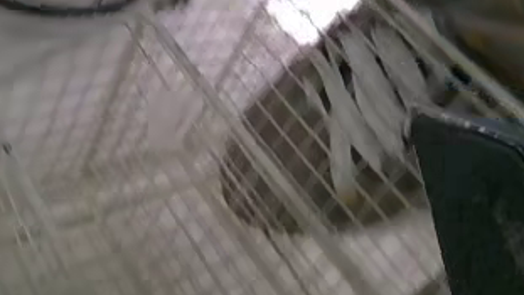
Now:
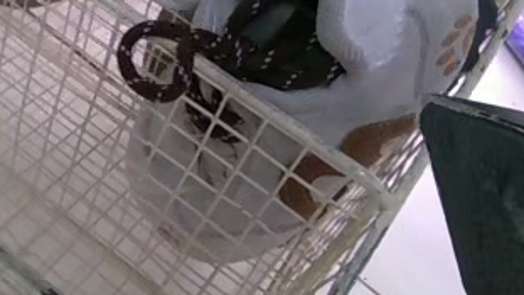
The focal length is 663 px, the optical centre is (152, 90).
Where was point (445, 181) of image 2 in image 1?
on the gripper
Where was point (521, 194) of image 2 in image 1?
on the gripper
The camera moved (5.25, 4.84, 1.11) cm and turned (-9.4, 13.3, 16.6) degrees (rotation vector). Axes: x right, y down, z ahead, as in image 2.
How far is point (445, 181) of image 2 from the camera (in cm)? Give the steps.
Match in image 1: it moves with the camera, so can't triangulate
Depth by eye ≈ 9.3 cm
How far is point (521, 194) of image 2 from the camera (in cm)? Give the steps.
Match in image 1: it moves with the camera, so can't triangulate
Depth by eye ≈ 7.6 cm
